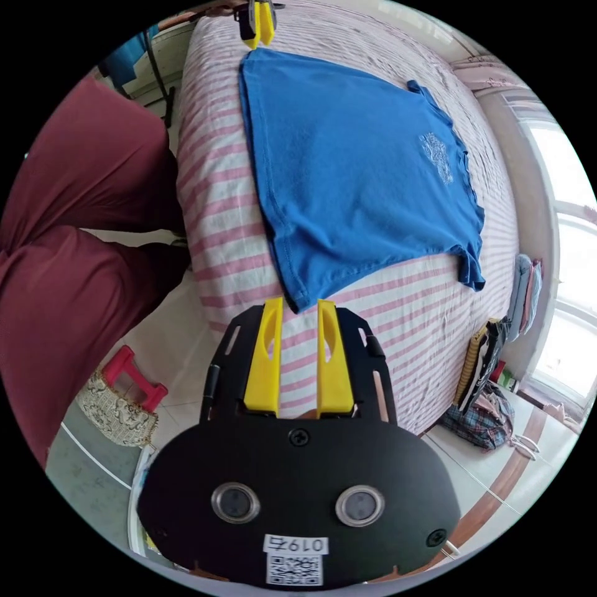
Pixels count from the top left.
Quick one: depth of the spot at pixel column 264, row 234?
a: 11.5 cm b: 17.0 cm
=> b
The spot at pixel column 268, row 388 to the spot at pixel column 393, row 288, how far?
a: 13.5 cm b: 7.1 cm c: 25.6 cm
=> c
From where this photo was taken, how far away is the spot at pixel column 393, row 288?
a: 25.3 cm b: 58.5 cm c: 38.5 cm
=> a
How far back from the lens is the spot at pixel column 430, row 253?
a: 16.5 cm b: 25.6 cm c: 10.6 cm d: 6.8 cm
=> b
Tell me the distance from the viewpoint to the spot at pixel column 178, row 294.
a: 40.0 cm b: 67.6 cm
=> b
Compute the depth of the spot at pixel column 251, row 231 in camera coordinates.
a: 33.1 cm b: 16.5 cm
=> b
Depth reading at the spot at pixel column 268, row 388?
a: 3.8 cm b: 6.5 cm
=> b
